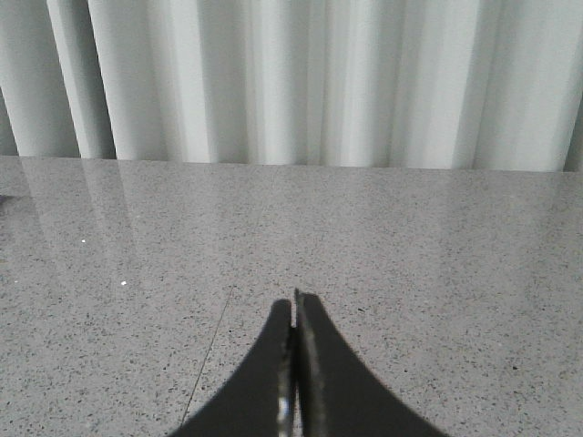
> I'd like to know how much farther the spot at (263, 100) is than the spot at (400, 209) from where the camera is. I need it in centimeters. Format: JSON
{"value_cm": 12.0}
